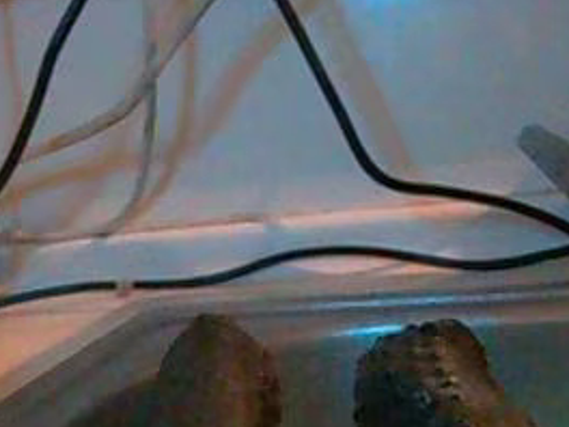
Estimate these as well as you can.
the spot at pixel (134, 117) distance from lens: 51.9 centimeters
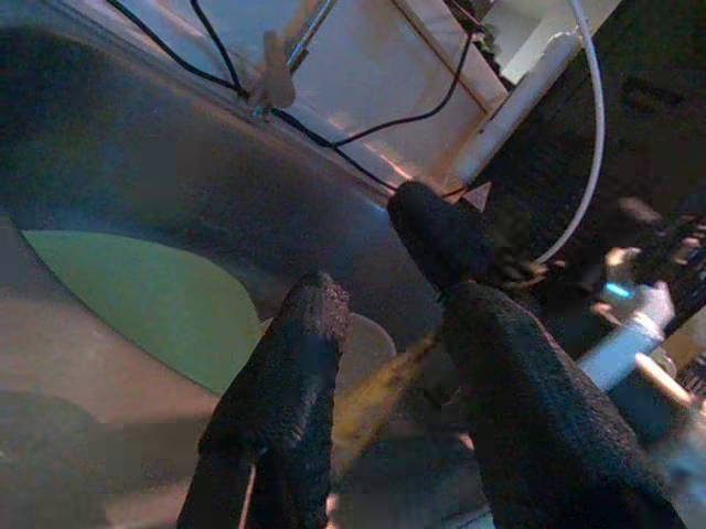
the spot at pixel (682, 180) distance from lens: 48.9 centimeters
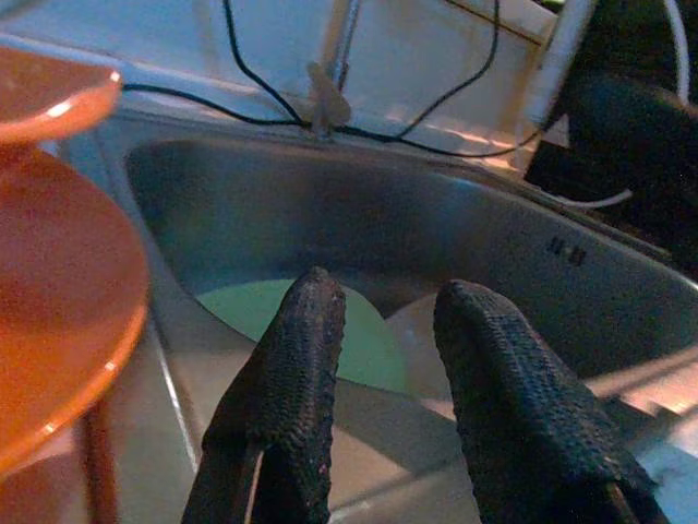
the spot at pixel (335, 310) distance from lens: 9.1 centimeters
